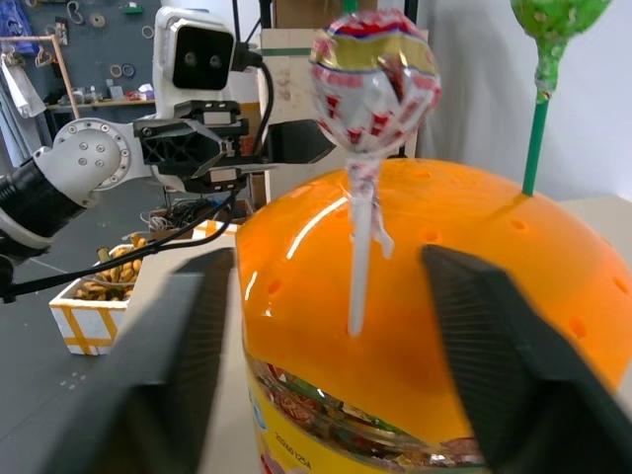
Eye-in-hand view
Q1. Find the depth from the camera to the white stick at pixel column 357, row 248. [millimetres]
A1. 97 mm

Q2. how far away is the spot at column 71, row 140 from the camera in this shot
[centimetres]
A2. 29.5 cm

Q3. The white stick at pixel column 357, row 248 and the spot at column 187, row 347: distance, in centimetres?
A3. 4.8 cm

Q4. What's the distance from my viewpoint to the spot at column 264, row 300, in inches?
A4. 4.7 in

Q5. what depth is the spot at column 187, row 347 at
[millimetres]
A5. 65 mm

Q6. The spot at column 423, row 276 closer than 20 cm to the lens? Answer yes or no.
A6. yes

